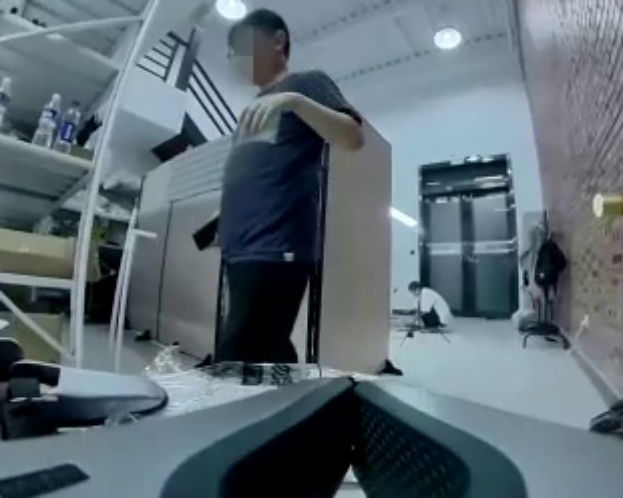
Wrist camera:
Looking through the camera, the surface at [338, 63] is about six hundred thirty-seven centimetres away.
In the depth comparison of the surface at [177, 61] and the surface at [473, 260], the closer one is the surface at [177, 61].
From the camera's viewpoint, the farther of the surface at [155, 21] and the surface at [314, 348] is the surface at [155, 21].
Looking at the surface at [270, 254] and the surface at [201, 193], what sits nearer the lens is the surface at [270, 254].
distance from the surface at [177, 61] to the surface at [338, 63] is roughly three hundred ninety-eight centimetres
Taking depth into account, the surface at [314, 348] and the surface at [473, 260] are four hundred sixty-four centimetres apart.
